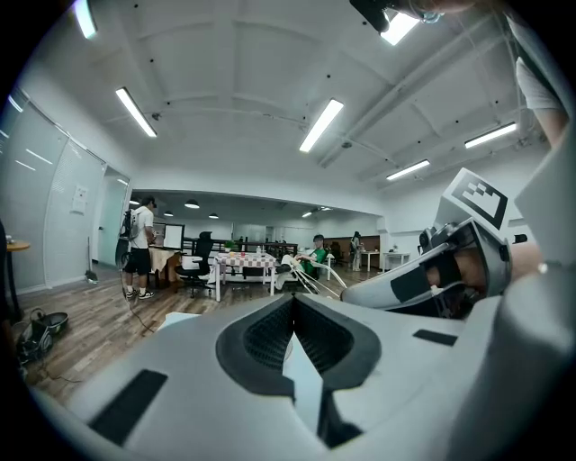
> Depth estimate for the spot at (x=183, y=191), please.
I'd say 2.75 m.
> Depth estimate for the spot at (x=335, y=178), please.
I'd say 3.95 m.
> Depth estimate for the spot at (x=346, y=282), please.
I'd say 3.22 m.
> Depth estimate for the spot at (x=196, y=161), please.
I'd say 2.82 m.
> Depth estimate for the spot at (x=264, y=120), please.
I'd say 2.47 m.
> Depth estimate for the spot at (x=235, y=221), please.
I'd say 4.78 m.
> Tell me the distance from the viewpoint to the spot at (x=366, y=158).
3.31 m, roughly.
